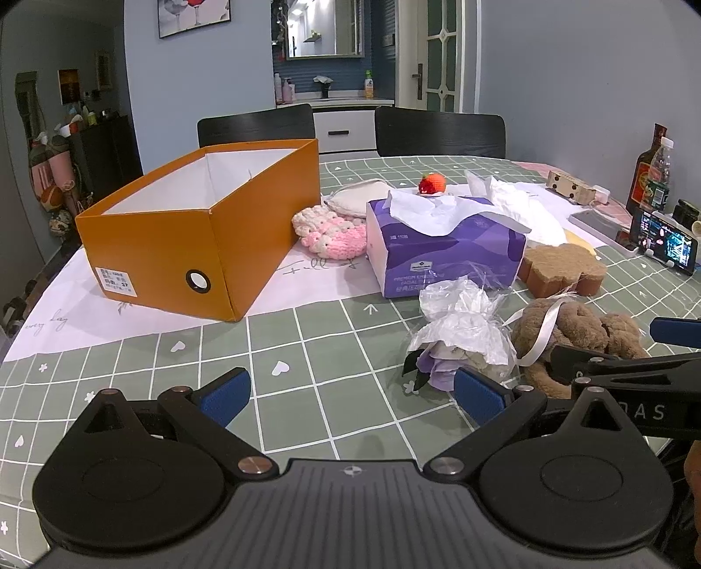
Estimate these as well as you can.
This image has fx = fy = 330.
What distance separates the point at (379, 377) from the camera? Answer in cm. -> Its depth is about 24.7 cm.
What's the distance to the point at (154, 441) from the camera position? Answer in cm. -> It's roughly 6.0 cm from the lens.
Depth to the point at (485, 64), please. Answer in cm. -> Roughly 101.3 cm from the viewpoint.
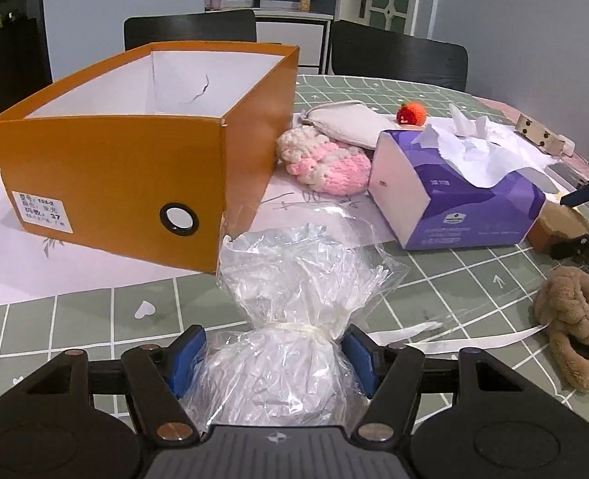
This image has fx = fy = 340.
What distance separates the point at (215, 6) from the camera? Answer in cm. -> Its depth is about 183.5 cm.
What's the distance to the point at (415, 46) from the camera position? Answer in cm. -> It's roughly 76.9 cm from the lens.
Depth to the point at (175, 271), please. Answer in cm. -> Roughly 24.0 cm from the viewpoint.
